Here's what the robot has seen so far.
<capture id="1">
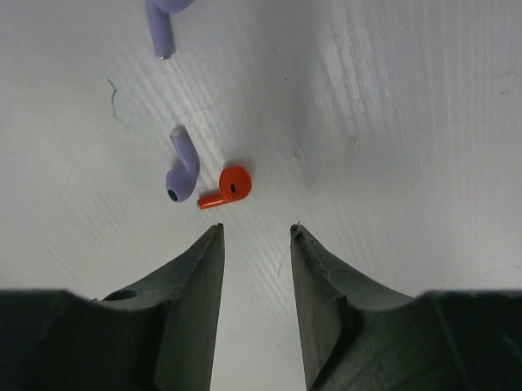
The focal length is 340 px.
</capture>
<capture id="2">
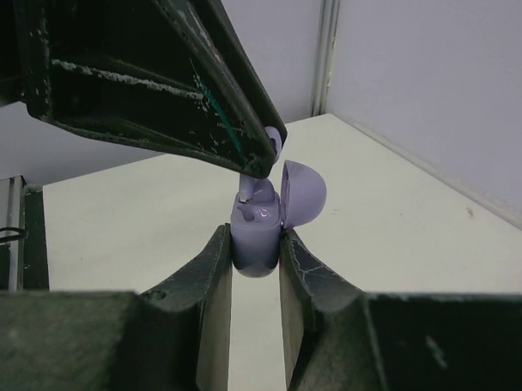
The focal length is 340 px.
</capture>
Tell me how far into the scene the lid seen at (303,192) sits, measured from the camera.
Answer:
127 millimeters
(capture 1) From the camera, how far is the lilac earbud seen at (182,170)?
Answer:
155 millimeters
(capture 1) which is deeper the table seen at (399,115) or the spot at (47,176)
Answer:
the spot at (47,176)
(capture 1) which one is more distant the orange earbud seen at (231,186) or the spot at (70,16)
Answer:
the orange earbud seen at (231,186)
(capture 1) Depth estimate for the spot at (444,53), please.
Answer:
127 millimeters
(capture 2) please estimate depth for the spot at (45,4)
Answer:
89 millimeters
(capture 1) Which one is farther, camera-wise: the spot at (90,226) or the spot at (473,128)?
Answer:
the spot at (90,226)
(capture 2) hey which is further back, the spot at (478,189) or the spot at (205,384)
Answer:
the spot at (478,189)
